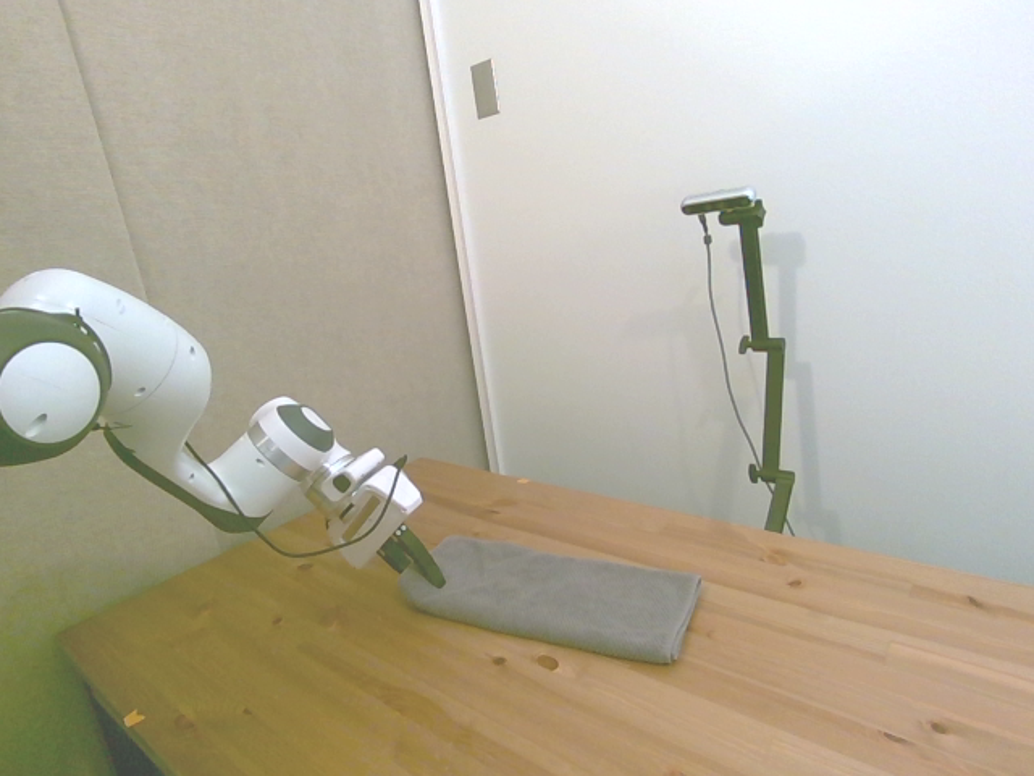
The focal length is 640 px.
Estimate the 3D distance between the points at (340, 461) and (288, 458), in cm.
10.4
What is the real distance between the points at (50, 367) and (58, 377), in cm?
0.8
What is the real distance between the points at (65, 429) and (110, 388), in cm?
11.7
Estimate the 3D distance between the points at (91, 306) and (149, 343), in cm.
5.7
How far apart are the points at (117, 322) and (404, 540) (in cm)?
46.4
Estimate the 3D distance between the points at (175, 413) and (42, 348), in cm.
19.6
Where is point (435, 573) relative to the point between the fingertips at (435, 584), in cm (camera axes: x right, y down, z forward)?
0.2, -2.0, -1.5
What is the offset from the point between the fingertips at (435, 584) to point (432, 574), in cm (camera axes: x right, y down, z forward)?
-0.2, -1.9, -1.9
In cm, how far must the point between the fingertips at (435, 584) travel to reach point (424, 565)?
4.1
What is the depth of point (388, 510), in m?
0.85
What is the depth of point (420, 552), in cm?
88.6
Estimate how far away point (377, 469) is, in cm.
86.2
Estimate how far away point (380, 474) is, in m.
0.85
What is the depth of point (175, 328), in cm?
61.0
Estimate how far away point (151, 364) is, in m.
0.58
